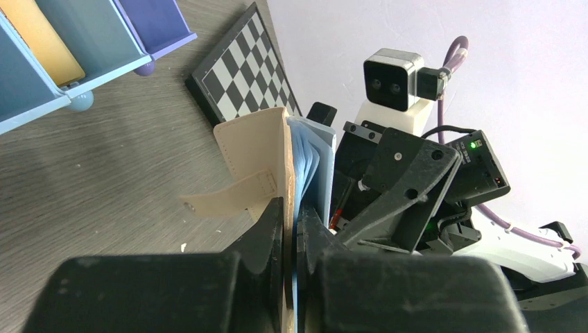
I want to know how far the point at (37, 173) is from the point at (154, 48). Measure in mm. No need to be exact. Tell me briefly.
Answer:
148 mm
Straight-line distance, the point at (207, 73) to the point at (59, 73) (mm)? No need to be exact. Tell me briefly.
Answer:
197 mm
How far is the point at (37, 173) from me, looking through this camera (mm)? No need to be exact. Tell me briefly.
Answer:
Close to 201 mm.
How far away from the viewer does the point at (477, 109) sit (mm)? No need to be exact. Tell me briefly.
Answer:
The camera is 685 mm from the point at (477, 109).
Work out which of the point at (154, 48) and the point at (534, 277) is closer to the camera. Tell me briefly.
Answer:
That's the point at (154, 48).
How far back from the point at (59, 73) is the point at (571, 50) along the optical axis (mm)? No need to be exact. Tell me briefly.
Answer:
That's about 414 mm.
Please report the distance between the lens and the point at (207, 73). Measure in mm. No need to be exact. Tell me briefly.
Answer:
381 mm or so.
